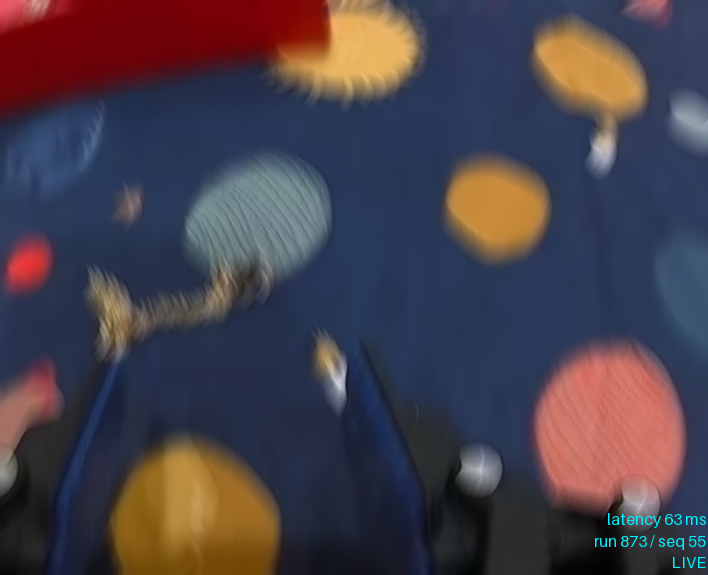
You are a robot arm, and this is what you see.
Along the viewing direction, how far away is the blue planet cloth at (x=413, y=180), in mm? about 189 millimeters
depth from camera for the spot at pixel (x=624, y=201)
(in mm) about 179 millimeters
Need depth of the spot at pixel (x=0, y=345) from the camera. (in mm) about 164 millimeters
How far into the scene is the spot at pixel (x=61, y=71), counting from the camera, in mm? about 212 millimeters
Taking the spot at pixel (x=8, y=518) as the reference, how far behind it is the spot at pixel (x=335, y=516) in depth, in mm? about 70 millimeters
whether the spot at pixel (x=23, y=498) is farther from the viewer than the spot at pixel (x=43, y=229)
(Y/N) N
